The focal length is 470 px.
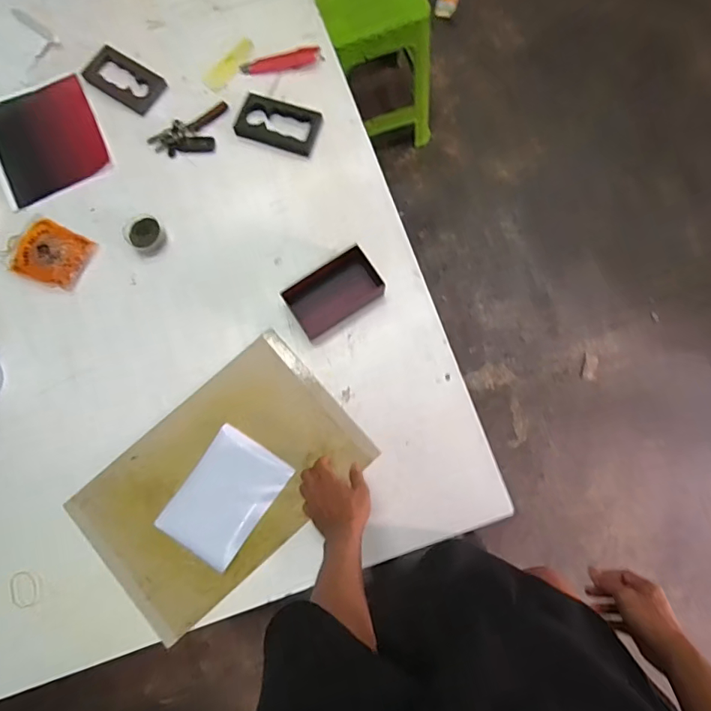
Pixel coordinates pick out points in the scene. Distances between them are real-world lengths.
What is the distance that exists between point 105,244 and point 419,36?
0.978 meters

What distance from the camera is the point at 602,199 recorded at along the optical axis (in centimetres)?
164.8

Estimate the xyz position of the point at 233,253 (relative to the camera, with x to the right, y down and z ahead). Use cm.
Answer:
(-22.1, -18.6, 85.3)

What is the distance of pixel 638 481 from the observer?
1430mm

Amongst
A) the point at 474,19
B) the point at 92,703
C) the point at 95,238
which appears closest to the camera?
the point at 95,238

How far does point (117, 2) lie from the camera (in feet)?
3.124

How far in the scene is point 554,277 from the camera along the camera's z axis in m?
1.578

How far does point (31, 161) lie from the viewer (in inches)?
35.02

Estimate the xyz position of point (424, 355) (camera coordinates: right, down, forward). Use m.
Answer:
(0.118, 0.001, 0.809)

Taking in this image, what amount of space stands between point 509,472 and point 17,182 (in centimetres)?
141.9

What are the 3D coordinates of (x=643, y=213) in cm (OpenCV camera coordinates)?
(101.9, -50.4, 166.8)

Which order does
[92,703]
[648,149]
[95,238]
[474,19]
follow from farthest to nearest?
[648,149] > [474,19] > [92,703] > [95,238]

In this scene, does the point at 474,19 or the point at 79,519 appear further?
the point at 474,19

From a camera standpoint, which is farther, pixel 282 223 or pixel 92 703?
pixel 92 703

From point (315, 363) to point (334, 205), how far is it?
0.293 metres

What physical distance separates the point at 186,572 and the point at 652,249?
1.655 meters

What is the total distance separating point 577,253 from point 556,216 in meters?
0.156

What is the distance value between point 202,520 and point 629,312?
1429 mm

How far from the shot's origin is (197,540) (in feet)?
2.505

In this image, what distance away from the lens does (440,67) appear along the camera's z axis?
70.47 inches

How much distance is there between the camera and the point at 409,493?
0.768 metres

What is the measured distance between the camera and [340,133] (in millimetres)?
879

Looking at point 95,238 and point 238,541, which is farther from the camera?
point 95,238
